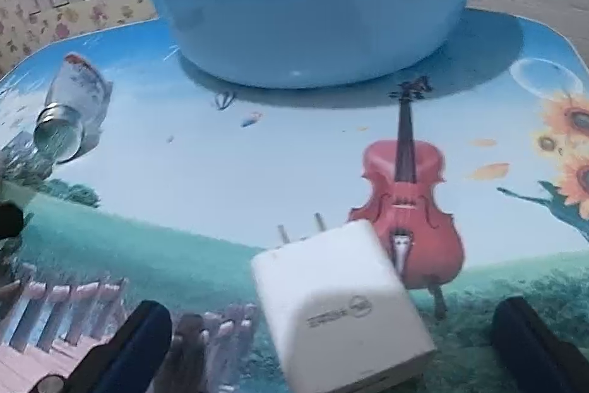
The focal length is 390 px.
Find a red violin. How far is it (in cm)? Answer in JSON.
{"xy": [418, 235], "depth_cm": 13.8}
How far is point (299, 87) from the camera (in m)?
0.20
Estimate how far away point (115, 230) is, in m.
0.15
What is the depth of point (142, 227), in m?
0.15
